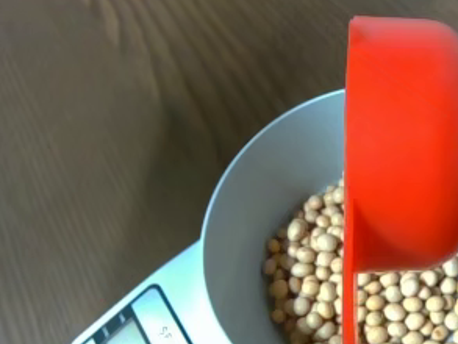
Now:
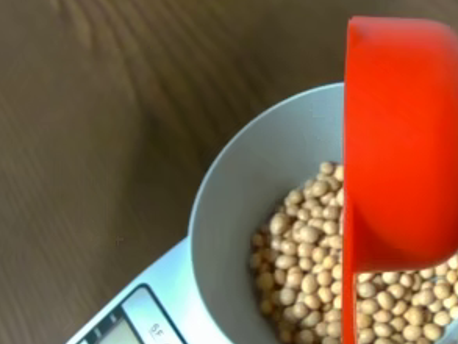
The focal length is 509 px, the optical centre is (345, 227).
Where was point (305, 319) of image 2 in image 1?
[319, 331]
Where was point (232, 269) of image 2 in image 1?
[244, 274]
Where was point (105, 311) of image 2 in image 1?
[114, 311]
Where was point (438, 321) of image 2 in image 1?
[457, 340]
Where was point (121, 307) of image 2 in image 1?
[130, 307]
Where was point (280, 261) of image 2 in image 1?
[296, 269]
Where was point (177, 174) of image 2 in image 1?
[196, 173]
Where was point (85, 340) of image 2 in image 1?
[92, 338]
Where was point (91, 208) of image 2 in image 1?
[108, 204]
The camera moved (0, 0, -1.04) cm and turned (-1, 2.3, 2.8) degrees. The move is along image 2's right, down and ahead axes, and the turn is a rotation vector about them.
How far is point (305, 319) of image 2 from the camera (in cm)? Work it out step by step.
In image 1: (319, 331)
Lens distortion: small
With the camera's turn undone = (319, 331) rotated by (1, -2.3, -2.8) degrees = (303, 324)
Disparity in y = 324 − 319 = 5 px, too small to triangulate
Depth by eye ≈ 20.0 cm
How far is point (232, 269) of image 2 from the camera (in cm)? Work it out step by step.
In image 1: (244, 274)
Lens distortion: small
With the camera's turn undone = (244, 274) rotated by (1, -2.3, -2.8) degrees = (225, 271)
Disparity in x = 225 − 232 = -7 px, too small to triangulate
Depth by eye ≈ 20.2 cm
